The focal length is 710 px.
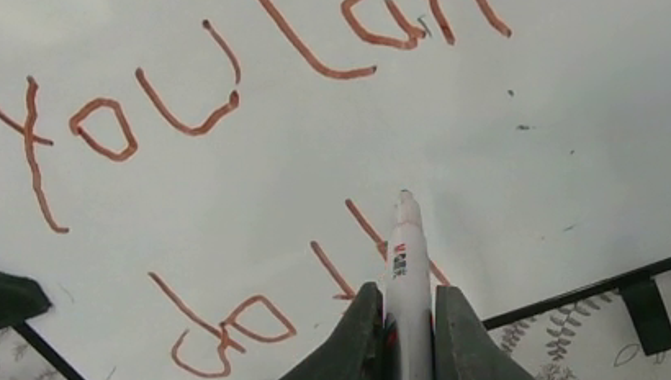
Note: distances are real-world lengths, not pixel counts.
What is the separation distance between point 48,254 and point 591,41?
213 mm

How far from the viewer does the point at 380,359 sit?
113 mm

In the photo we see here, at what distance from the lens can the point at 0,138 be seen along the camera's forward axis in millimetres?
260

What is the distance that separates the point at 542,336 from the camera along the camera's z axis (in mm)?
289

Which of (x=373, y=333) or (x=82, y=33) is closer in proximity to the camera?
(x=373, y=333)

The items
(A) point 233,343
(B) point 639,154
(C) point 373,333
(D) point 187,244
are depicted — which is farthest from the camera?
(A) point 233,343

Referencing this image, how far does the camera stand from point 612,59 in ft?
0.706

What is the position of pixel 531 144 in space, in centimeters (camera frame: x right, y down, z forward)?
(6.6, -1.5, 23.3)

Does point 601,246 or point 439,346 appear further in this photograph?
point 601,246

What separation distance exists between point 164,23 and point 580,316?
0.196 m

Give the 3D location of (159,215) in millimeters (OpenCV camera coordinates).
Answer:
(-63, 10, 267)

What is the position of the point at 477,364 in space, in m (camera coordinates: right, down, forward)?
(0.020, 0.025, 0.097)

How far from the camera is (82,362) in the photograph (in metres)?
0.309

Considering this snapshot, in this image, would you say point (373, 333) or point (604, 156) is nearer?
point (373, 333)

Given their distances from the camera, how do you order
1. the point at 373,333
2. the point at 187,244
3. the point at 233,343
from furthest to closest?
the point at 233,343 > the point at 187,244 > the point at 373,333

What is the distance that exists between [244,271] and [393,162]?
2.92 inches

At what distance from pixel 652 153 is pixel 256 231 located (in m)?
0.143

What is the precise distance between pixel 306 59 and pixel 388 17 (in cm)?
3.0

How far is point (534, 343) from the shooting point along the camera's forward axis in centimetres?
29.0

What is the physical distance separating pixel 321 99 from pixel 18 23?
98 millimetres

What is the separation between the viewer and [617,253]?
248 mm

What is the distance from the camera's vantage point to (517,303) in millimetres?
265

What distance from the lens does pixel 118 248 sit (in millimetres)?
277
